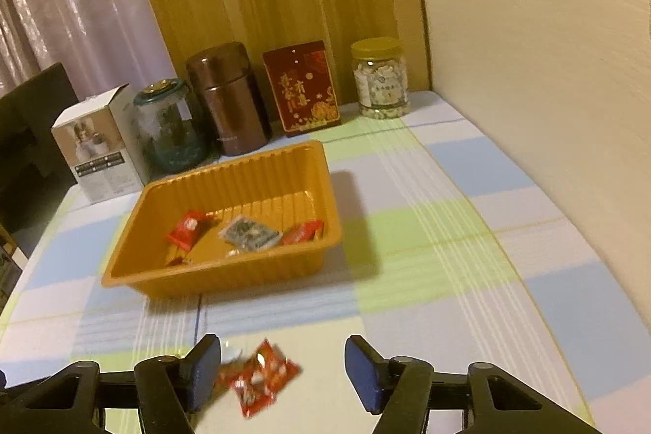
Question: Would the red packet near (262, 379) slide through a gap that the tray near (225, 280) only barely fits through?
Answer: yes

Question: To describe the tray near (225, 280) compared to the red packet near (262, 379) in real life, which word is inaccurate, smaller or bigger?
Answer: smaller

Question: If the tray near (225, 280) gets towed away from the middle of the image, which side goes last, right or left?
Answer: right

